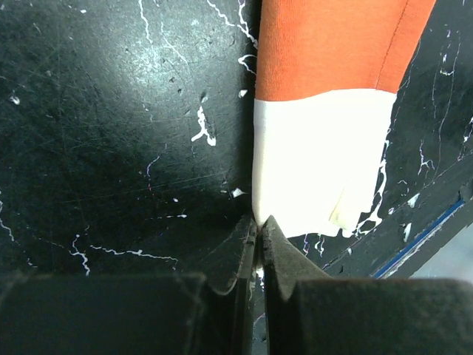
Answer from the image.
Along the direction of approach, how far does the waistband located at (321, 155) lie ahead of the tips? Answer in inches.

I'd say 0.8in.

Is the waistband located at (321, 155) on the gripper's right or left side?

It's right for the waistband located at (321, 155).

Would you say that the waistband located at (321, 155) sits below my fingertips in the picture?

No.

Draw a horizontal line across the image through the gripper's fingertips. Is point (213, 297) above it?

No.

